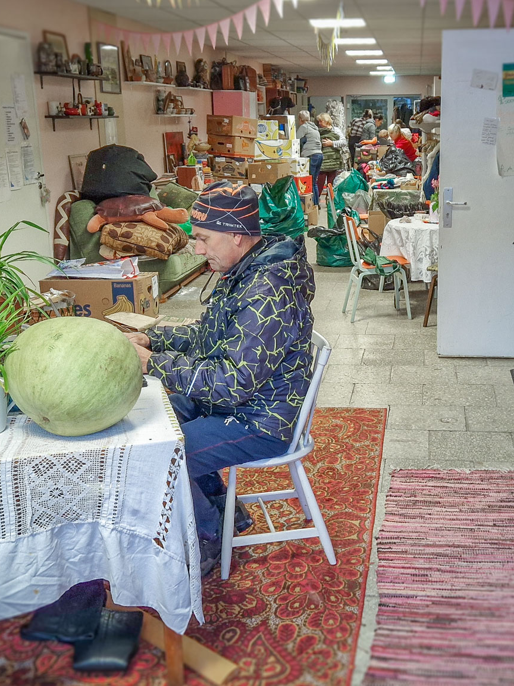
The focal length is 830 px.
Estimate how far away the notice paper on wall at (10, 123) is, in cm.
451.6
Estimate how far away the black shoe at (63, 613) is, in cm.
237.5
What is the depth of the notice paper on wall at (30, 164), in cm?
485.5
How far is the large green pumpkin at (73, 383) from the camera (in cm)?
185.2
